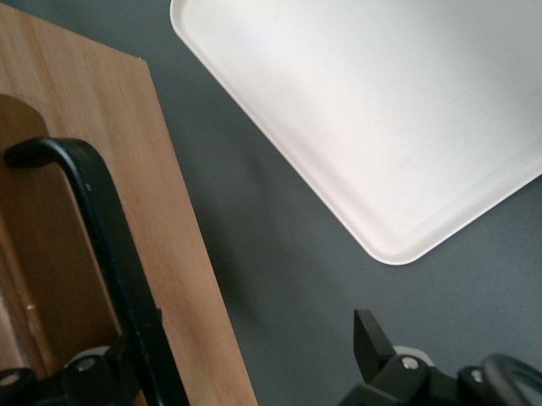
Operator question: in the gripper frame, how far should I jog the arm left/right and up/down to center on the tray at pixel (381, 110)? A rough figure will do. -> right by 11cm, then up by 12cm
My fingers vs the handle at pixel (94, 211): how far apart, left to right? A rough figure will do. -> left by 5cm
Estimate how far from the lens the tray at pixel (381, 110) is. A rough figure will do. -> approx. 32cm
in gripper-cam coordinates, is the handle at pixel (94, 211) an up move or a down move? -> up
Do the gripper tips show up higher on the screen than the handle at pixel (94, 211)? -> no
